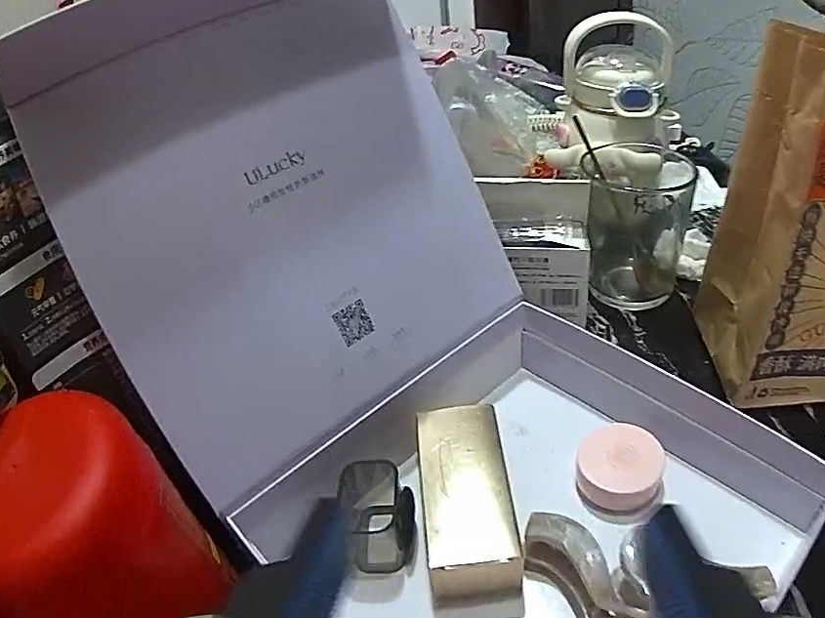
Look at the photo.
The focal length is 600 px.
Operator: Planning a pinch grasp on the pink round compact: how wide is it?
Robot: 5.0 centimeters.
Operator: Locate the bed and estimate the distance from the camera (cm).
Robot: I'd need a view that shows the bed, and this one doesn't.
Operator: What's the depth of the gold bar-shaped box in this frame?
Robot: 28.7 centimeters.
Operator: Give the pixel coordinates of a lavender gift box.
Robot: 777,468
